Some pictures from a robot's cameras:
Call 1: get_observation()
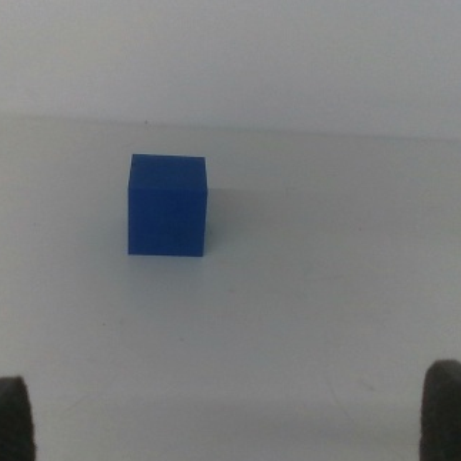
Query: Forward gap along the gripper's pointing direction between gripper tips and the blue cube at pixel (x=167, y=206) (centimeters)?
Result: The blue cube at pixel (x=167, y=206) is 29.7 centimetres ahead.
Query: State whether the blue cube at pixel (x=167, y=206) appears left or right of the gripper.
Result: My answer: left.
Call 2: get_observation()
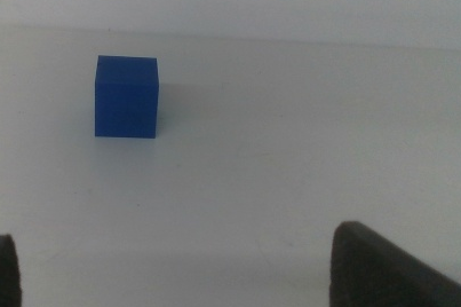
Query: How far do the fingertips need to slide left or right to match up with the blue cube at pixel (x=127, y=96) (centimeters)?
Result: About 3.2 centimetres left, I think.
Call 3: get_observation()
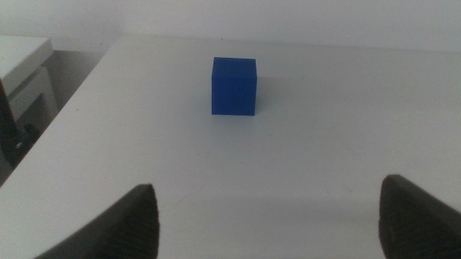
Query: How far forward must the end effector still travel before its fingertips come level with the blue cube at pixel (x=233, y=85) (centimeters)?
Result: Close to 29.7 centimetres.
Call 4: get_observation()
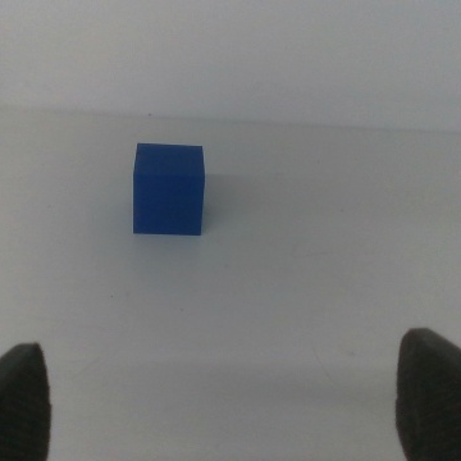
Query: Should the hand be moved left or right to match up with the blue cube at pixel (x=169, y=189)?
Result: Left, I think.
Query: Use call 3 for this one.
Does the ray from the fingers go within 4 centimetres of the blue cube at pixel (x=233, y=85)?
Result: No
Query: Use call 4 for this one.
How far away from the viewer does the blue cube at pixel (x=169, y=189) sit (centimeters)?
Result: The camera is 41.5 centimetres from the blue cube at pixel (x=169, y=189).
